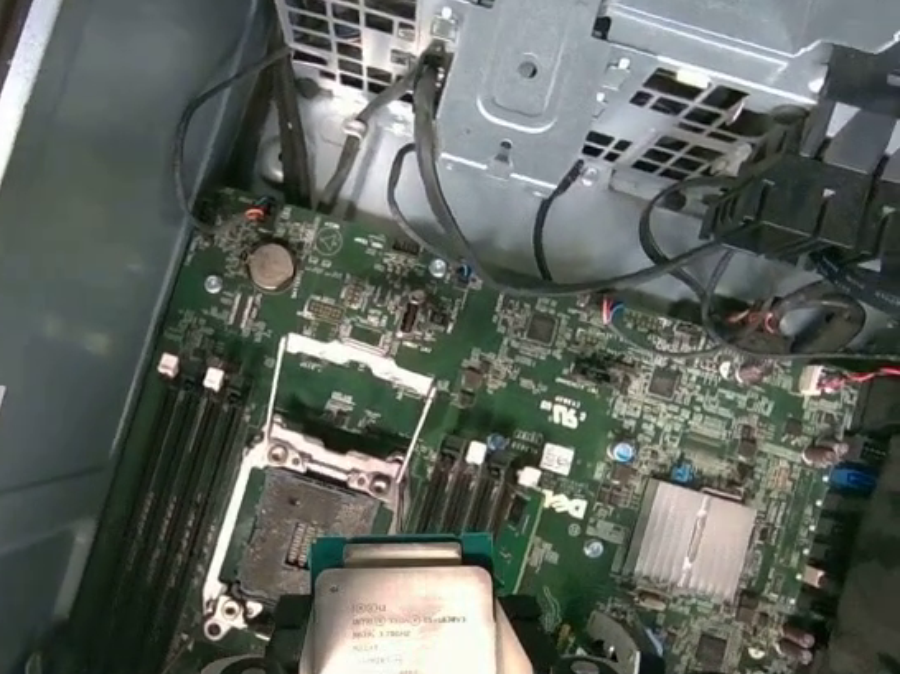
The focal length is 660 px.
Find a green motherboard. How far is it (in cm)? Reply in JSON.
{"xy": [645, 486], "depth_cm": 28.6}
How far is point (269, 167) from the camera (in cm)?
31.2
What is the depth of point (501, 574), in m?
0.28
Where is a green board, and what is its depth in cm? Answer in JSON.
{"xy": [513, 366], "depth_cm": 29.0}
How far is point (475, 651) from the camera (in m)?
0.15
